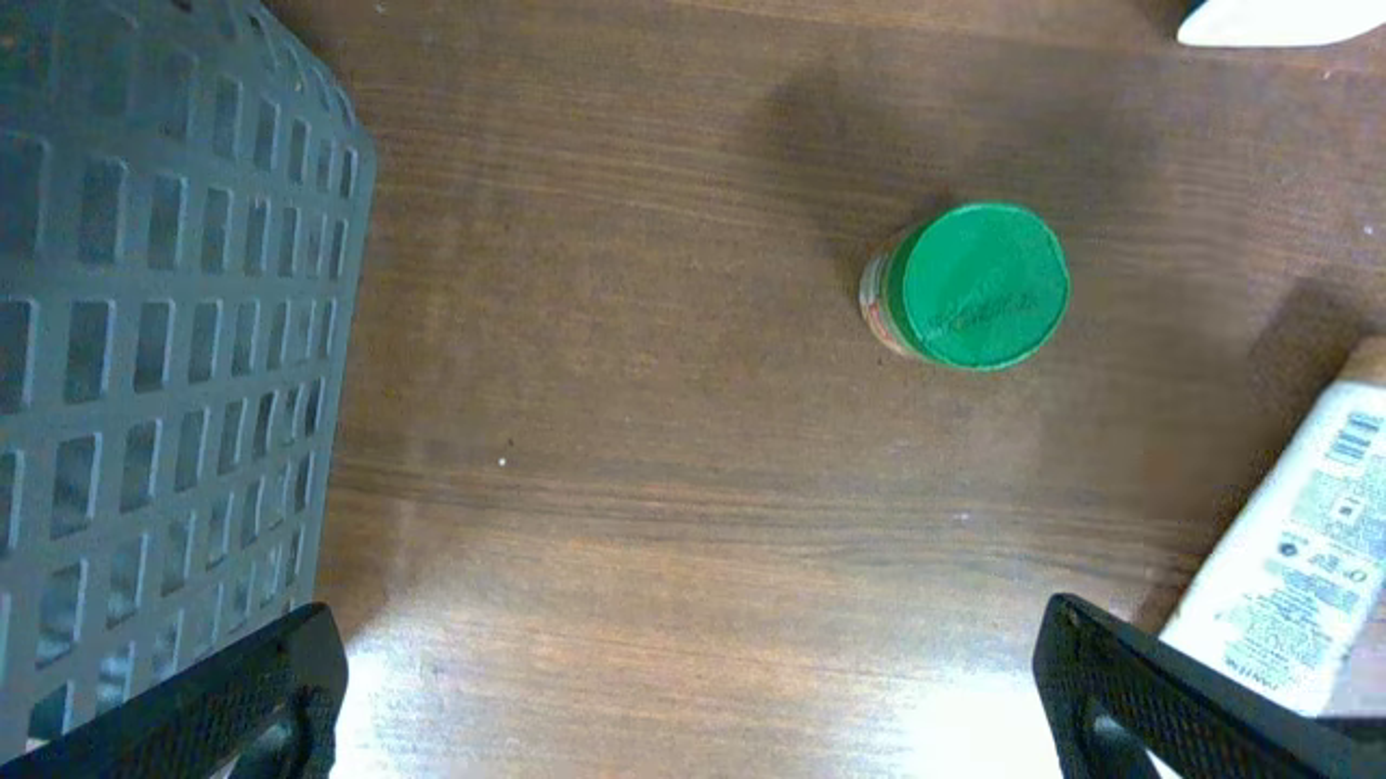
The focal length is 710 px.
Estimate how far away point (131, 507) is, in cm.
21.6
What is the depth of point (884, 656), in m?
0.380
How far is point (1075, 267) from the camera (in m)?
0.357
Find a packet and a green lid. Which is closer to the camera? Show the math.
Packet: pixel (1300, 550), depth ≈ 33.8 cm
Green lid: pixel (979, 286), depth ≈ 27.7 cm
Comparison: 27.7 < 33.8
Answer: green lid
